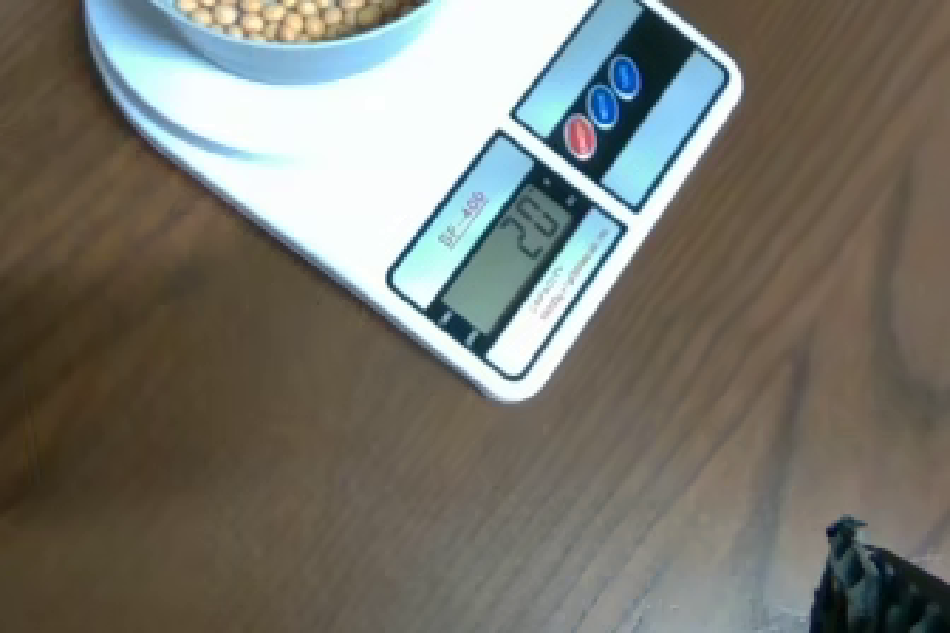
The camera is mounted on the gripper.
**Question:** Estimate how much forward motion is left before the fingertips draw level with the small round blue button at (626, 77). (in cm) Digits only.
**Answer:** 25.1

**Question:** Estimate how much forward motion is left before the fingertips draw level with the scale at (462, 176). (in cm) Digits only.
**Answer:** 22.0

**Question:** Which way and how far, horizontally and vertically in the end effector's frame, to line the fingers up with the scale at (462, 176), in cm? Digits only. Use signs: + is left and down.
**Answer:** (-2.4, 3.5)

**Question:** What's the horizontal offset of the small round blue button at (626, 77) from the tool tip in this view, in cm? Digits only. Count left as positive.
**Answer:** -8.3

